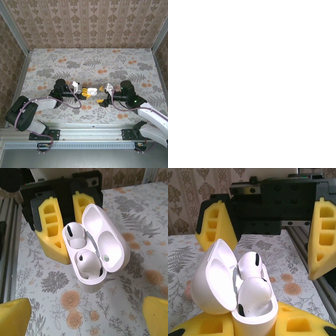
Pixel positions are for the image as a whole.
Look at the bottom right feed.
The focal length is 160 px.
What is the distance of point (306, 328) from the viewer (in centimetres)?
6.7

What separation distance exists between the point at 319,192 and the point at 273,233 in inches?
2.93

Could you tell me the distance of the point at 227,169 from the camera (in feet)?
1.94

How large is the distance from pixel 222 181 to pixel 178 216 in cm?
24.6

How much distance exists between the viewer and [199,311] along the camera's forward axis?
12.44 inches

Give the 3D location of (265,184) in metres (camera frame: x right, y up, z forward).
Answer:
(0.013, 0.063, 0.149)

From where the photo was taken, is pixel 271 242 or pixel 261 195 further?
pixel 271 242

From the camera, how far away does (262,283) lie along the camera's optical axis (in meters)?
0.07

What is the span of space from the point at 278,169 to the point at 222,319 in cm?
13.8

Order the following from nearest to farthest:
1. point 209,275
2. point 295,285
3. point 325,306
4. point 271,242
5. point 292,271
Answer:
point 209,275, point 325,306, point 295,285, point 292,271, point 271,242

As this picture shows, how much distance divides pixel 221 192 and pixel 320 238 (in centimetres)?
58.4

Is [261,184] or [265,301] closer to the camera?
[265,301]

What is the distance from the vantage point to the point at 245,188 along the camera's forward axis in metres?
0.17

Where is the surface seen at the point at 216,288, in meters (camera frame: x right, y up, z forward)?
(-0.014, -0.014, 0.061)

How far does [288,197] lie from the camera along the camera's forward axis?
6.09 inches

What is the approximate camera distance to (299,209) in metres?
0.16

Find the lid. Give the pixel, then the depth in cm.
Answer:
[214,280], 6.3 cm

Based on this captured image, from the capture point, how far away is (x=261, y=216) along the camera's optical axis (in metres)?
0.18
